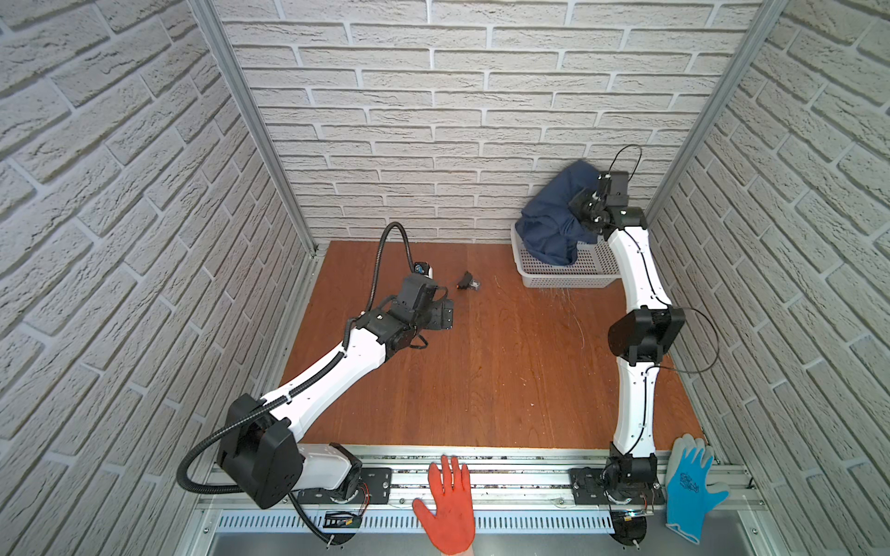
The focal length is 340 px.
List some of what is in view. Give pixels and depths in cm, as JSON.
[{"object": "red work glove", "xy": [453, 527], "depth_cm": 70.2}, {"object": "small black clip object", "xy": [467, 282], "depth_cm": 112.3}, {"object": "small black electronics box", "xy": [333, 518], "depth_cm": 73.7}, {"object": "blue work glove", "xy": [689, 499], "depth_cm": 74.4}]
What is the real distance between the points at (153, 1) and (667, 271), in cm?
139.8
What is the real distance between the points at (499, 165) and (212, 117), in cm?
74.1
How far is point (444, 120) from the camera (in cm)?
92.4
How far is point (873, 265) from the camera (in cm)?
54.2
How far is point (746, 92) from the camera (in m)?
0.800
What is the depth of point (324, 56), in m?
0.802
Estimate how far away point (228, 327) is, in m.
0.816
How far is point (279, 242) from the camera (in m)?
1.062
